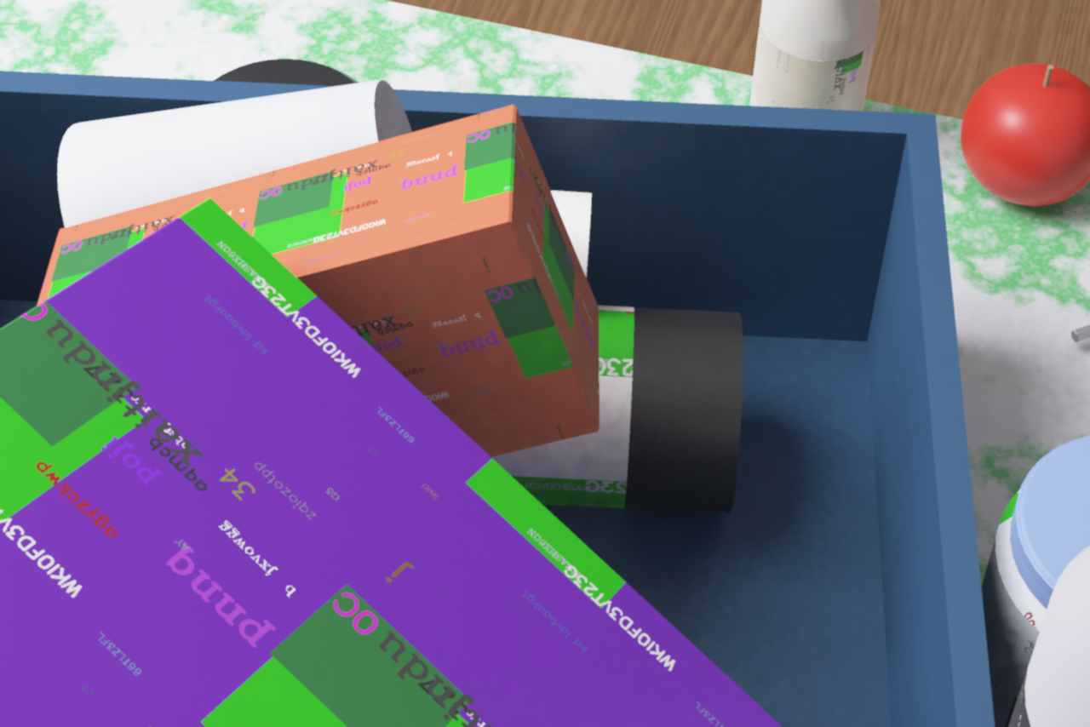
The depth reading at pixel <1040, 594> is 71.8 centimeters.
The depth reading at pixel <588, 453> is 82.6 centimeters.
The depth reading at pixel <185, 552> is 59.6 centimeters.
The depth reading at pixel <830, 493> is 88.3 centimeters.
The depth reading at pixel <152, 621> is 57.7 centimeters.
